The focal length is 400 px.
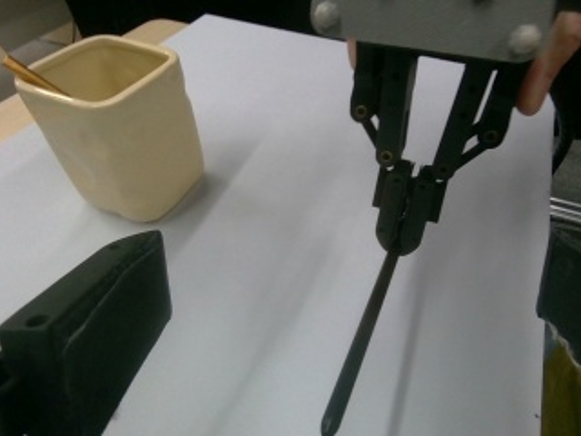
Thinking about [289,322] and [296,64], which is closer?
[289,322]

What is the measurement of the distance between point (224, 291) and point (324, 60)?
352 mm

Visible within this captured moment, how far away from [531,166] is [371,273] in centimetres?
20.6

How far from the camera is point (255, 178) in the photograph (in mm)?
356

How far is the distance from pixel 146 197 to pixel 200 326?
0.343 ft

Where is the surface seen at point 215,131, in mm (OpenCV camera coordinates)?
(-76, -87, 404)

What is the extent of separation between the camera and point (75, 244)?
308 mm

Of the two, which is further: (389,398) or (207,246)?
(207,246)

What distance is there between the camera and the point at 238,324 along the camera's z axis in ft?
0.85

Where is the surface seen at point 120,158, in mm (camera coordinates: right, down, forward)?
(-112, -39, 267)

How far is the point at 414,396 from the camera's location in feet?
0.74

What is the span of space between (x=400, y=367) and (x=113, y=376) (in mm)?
202

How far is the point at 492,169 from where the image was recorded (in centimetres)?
35.7

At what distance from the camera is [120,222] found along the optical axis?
12.68 inches

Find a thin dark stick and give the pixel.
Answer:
(365,342)

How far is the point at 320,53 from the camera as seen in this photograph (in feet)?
1.70

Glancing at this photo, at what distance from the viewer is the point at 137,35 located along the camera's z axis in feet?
2.06

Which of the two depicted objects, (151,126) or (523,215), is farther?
(523,215)
